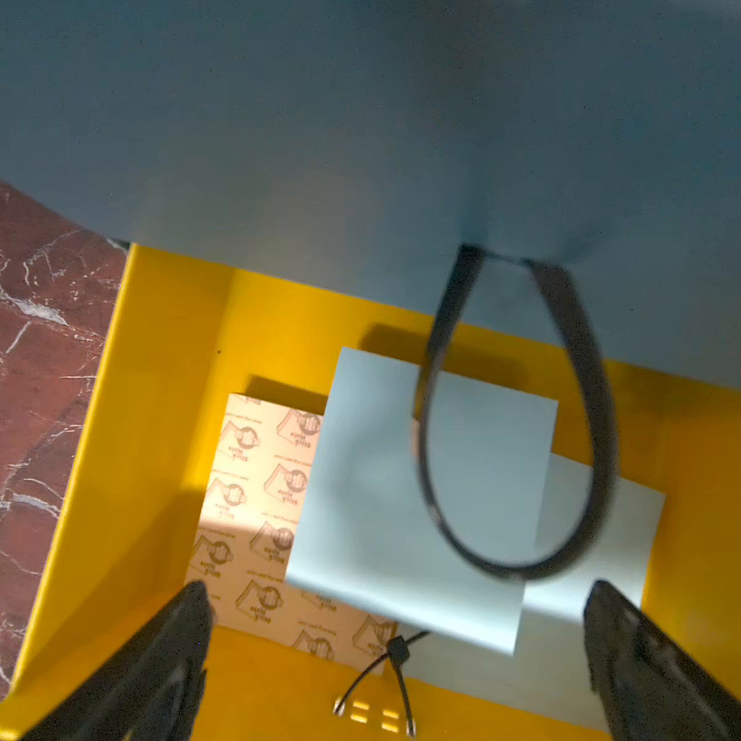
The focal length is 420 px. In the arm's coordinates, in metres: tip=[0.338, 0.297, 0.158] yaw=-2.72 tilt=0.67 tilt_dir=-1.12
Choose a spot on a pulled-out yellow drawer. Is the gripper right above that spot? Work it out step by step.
Pulled-out yellow drawer: at (147, 415)
Going straight down, the gripper lands at: (399, 560)
Offset right in the picture ≈ -0.079 m
Offset up in the picture ≈ 0.041 m
Picture right, in the arm's axes = (cos(yaw), sin(yaw)) = (cos(-2.72), sin(-2.72)) = (-0.912, -0.409)
Picture up, in the arm's axes = (-sin(yaw), cos(yaw)) = (0.409, -0.912)
Move = offset right · picture right + offset up · picture up = -0.079 · (-0.912, -0.409) + 0.041 · (0.409, -0.912) = (0.089, -0.005) m
Goal = tip + move = (0.338, 0.297) + (0.089, -0.005) = (0.427, 0.292) m
Distance to move = √(0.089² + (-0.005)²) = 0.089 m
Lined up (within 0.02 m)? 0.089 ≥ 0.02, so no
